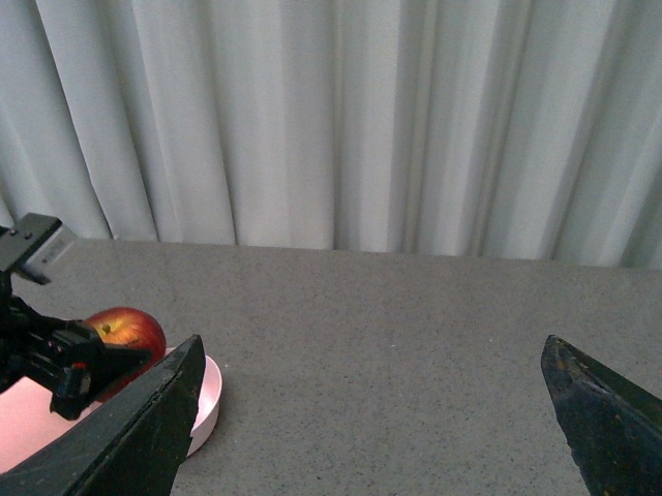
Along the approach axis only, how far from the fingertips to the apple? Roughly is fine. -> 0.21 metres
Which direction, left or right, aligns the end effector with the apple? -> Left
